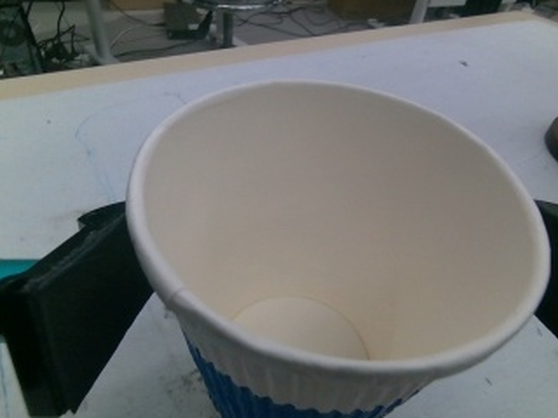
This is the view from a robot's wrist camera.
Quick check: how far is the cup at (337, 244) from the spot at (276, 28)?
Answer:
My estimate is 229.2 cm.
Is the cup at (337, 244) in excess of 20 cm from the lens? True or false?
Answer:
False.
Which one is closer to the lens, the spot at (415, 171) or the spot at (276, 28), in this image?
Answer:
It's the spot at (415, 171).
